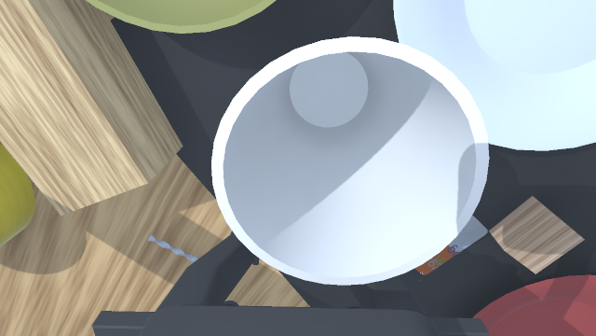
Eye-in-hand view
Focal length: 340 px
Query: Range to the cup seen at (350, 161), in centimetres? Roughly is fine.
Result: 16
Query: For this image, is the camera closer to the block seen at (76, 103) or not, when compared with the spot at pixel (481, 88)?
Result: Yes
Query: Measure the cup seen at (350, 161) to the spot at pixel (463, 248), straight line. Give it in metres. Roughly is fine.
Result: 0.13
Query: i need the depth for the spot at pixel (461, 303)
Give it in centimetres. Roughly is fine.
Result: 25
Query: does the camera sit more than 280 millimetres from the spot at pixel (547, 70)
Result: No
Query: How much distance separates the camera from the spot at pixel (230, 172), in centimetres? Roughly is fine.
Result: 9
